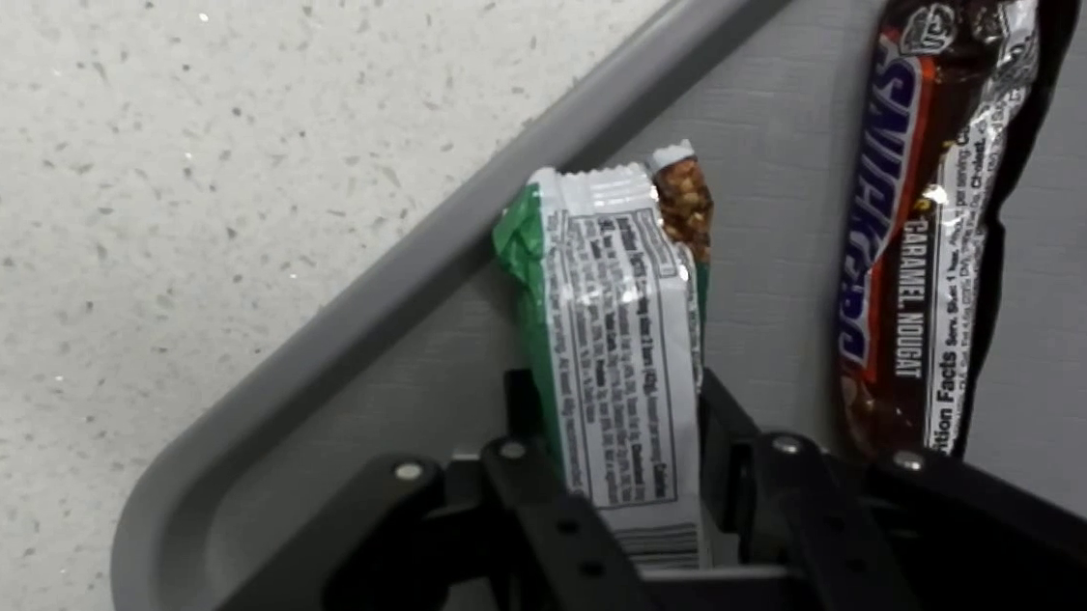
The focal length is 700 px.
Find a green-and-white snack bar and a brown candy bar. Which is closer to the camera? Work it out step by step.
Green-and-white snack bar: at (620, 291), depth ≈ 14.3 cm
Brown candy bar: at (904, 242), depth ≈ 16.9 cm
Depths: 14.3 < 16.9
Closer to the camera: green-and-white snack bar
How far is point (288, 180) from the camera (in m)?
0.177
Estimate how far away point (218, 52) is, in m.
0.168
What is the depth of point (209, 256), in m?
0.181
